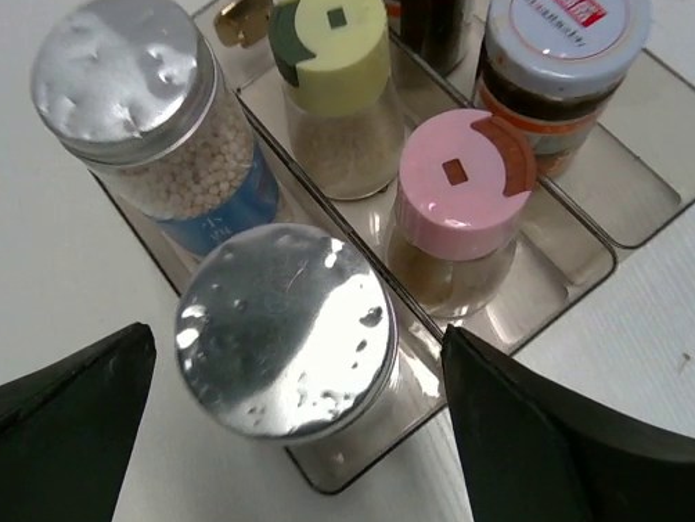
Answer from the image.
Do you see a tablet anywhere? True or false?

false

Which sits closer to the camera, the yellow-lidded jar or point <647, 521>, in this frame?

point <647, 521>

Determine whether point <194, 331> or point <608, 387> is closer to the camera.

point <194, 331>

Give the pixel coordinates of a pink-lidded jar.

<458, 187>

